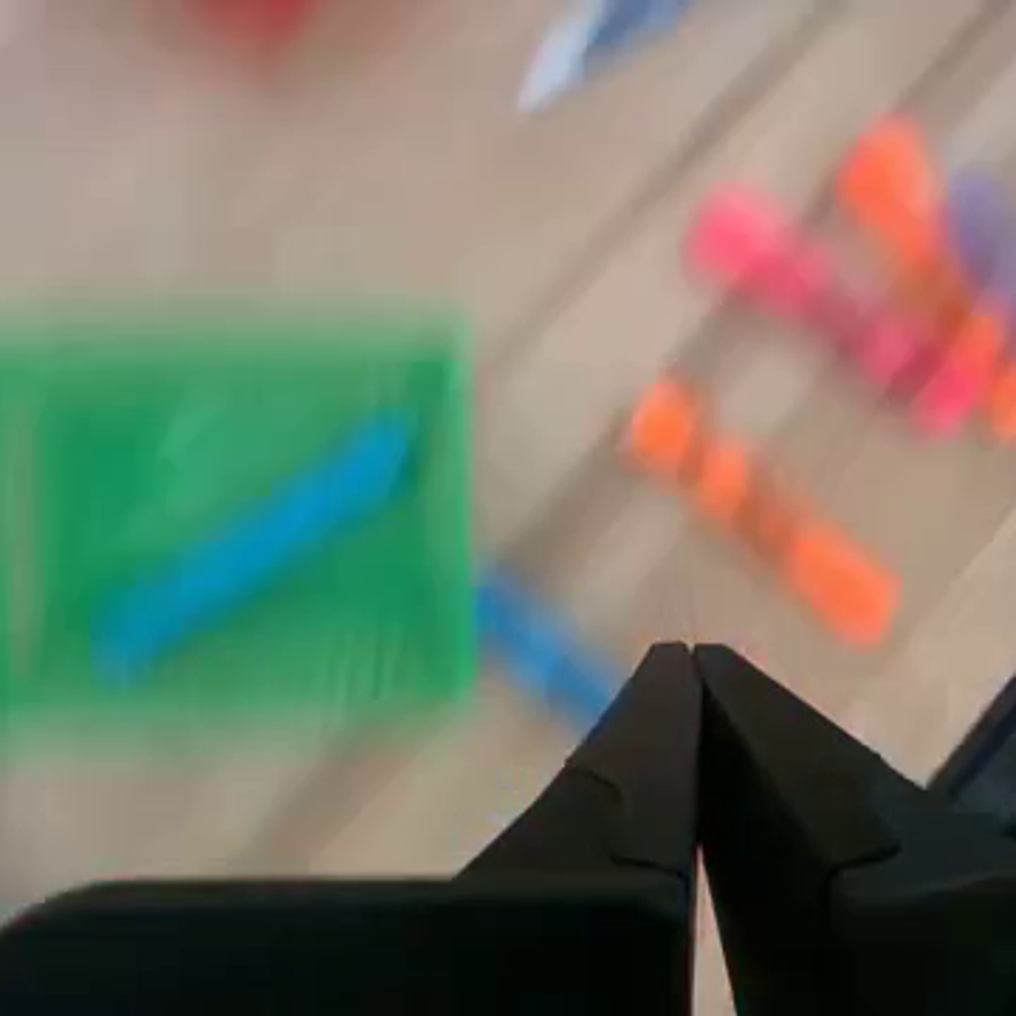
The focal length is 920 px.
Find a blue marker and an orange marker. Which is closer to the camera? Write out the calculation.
Blue marker: pixel (255, 546), depth ≈ 30.4 cm
Orange marker: pixel (757, 509), depth ≈ 33.6 cm
Depths: 30.4 < 33.6
Answer: blue marker
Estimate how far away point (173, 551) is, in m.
0.30
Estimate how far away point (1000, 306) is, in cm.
34.5
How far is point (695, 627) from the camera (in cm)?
33.7
